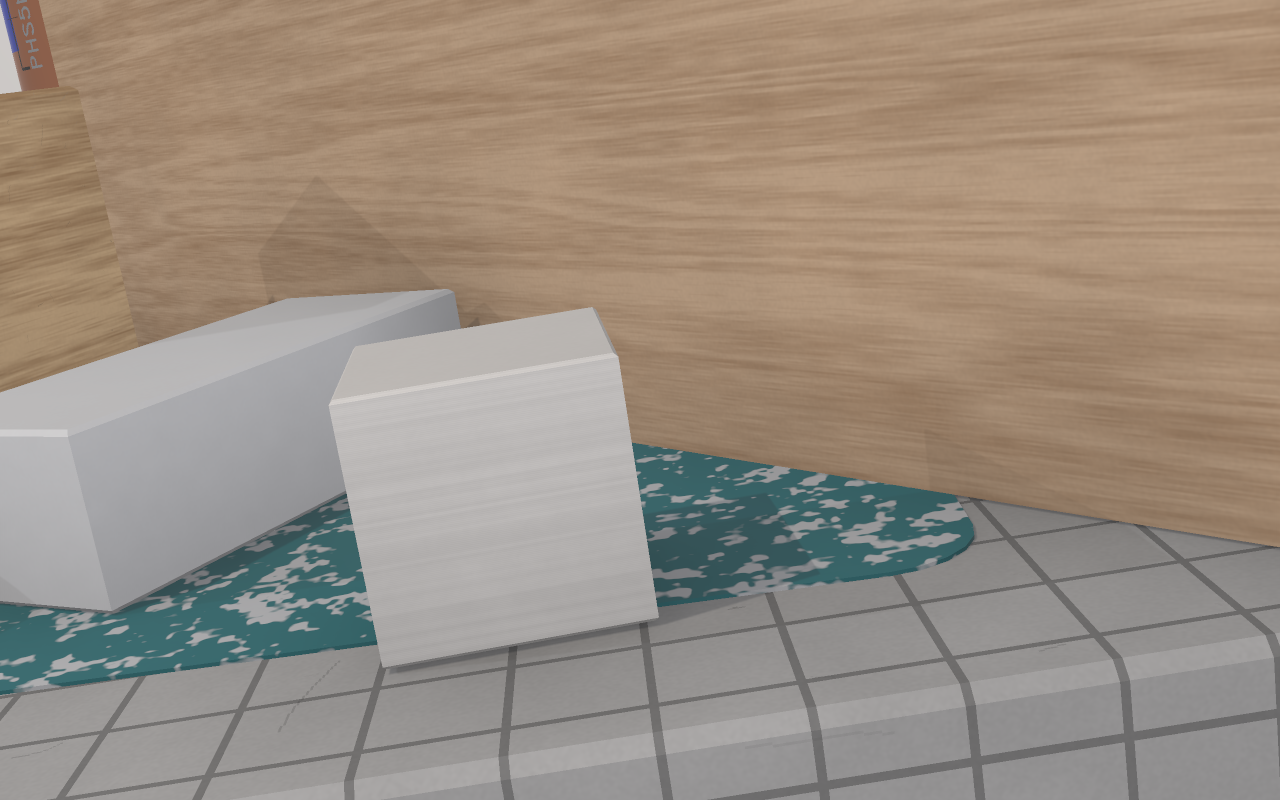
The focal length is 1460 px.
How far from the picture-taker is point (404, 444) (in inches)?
7.56

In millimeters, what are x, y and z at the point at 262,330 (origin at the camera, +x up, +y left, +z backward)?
(14, 77, -299)

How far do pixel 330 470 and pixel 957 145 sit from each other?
0.446 ft

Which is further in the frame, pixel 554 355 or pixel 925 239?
pixel 925 239

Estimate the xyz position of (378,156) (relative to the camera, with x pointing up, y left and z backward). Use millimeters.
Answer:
(56, 60, -334)

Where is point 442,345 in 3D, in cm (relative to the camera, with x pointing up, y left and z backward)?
(0.8, 2.9, -21.6)

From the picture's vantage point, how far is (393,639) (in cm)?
19.8

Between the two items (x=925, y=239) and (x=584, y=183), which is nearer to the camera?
(x=925, y=239)

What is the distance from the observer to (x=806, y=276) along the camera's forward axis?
0.24 meters

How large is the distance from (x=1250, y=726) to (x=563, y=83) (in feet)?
0.55

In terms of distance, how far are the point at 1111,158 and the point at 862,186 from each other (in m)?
0.04

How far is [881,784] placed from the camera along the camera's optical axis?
0.17 m

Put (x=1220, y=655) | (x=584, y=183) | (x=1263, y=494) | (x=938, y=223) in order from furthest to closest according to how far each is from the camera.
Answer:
(x=584, y=183)
(x=938, y=223)
(x=1263, y=494)
(x=1220, y=655)

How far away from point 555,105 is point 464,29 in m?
0.03

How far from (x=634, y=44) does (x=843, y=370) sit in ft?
0.23

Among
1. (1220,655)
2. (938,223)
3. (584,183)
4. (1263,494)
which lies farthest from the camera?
(584,183)

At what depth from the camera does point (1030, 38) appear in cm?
20.2

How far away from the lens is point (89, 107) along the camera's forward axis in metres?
0.45

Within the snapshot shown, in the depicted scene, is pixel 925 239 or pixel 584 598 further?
pixel 925 239

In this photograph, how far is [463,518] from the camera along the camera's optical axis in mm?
195

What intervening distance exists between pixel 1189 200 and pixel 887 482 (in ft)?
0.24

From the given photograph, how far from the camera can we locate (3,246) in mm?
321

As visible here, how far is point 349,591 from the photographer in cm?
23.2
